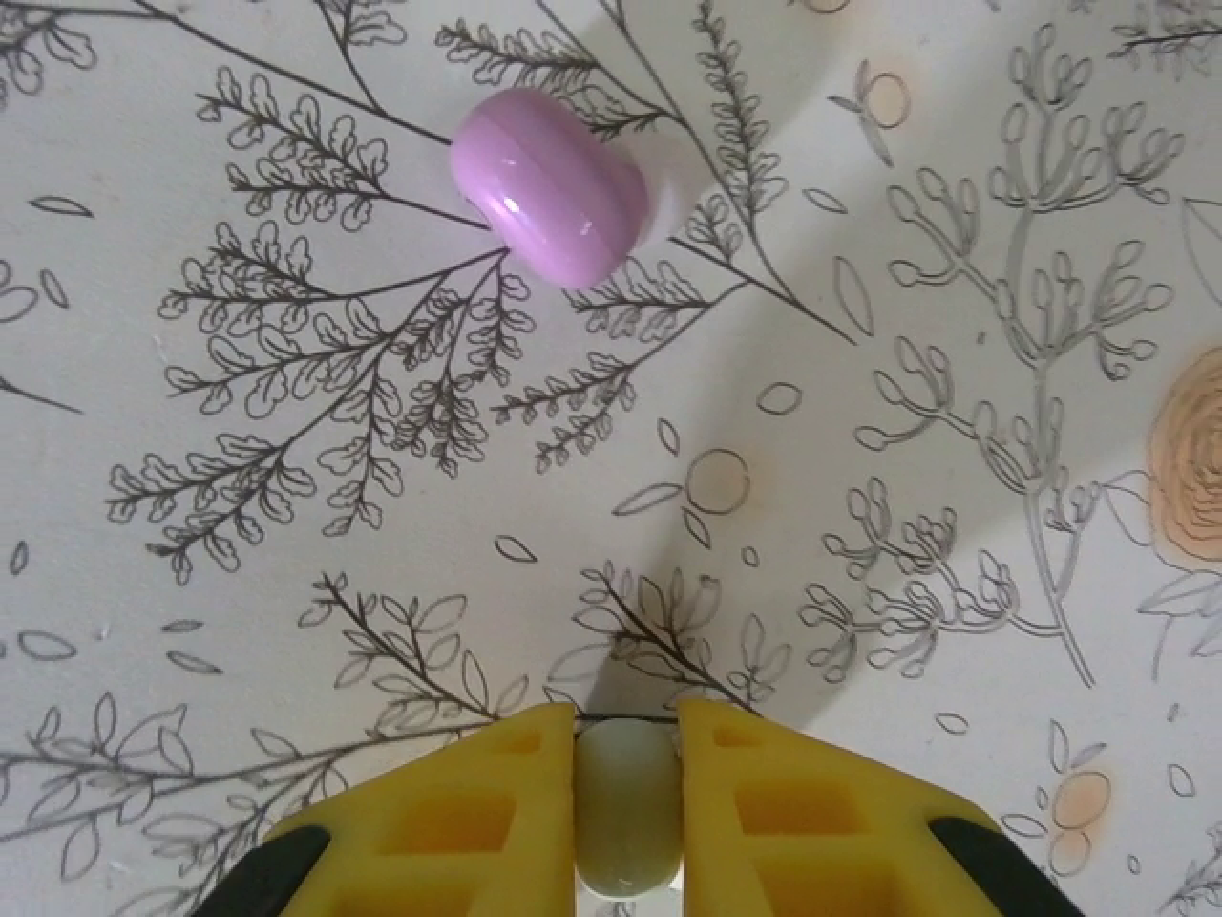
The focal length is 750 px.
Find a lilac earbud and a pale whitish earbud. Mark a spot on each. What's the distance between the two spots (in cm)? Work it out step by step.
Lilac earbud: pixel (550, 186), depth ~ 7.3 cm
Pale whitish earbud: pixel (629, 828), depth ~ 8.6 cm
Offset across the image ~ 7.0 cm
Depth offset = 8.6 - 7.3 = 1.3 cm
Distance = sqrt(offset across the image**2 + depth offset**2) = sqrt(7.0**2 + 1.3**2) = 7.1 cm
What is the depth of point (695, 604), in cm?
10.0
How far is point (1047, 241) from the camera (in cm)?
10.9
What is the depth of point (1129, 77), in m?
0.109
